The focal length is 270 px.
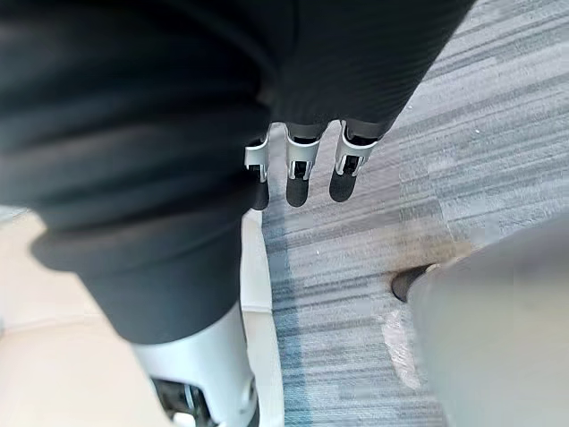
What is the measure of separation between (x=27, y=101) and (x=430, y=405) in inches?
26.26

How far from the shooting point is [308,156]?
0.529ft

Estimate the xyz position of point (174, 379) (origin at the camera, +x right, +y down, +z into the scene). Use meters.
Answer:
(-0.027, 0.040, 0.063)

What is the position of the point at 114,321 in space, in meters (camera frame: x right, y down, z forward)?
(-0.039, 0.025, 0.060)

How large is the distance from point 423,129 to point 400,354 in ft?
1.580

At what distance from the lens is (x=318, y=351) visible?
576 millimetres

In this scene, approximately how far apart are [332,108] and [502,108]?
0.686m

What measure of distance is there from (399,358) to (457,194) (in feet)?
1.152

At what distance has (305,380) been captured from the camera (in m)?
0.570

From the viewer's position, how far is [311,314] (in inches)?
23.53

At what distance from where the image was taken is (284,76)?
0.229 ft

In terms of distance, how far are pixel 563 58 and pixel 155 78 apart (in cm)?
84.5

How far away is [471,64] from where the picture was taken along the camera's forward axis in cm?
62.4

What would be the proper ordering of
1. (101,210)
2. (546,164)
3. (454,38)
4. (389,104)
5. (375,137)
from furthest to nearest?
(454,38), (546,164), (375,137), (389,104), (101,210)

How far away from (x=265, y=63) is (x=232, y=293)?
0.056m

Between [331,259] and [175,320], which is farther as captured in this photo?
[331,259]

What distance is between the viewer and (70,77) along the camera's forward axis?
0.134ft

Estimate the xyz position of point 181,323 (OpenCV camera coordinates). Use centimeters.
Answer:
(-2.4, 2.5, 6.0)

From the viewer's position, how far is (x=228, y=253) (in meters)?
0.067

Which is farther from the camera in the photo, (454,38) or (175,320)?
(454,38)

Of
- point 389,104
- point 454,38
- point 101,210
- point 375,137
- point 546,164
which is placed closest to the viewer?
point 101,210

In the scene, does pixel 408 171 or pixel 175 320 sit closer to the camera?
pixel 175 320

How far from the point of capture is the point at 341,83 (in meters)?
0.075
